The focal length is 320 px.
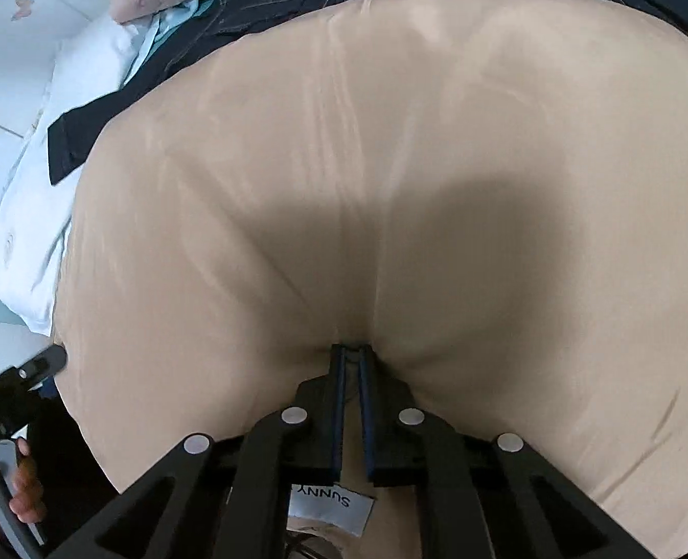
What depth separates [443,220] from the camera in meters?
0.103

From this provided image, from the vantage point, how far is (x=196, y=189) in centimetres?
14.2

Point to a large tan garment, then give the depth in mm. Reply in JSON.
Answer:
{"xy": [403, 174], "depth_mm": 110}

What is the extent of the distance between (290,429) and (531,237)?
0.094 meters

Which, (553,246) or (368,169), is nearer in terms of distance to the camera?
(553,246)

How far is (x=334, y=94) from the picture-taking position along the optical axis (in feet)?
0.397

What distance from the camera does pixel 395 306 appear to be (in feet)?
0.354

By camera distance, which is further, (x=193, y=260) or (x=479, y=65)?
(x=193, y=260)

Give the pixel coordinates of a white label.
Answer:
[332,505]

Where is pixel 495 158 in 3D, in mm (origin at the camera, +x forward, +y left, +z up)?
(97, -54, 43)

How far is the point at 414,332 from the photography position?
0.104 meters

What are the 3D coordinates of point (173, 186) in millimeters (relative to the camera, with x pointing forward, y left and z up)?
(149, 94, 50)

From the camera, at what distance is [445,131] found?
4.12 inches

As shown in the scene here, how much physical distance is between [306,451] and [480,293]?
71mm

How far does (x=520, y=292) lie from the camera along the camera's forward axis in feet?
0.300

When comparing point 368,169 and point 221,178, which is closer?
point 368,169

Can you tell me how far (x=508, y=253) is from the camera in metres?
0.094

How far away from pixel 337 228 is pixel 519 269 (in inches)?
2.63

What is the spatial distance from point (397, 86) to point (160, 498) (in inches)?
6.23
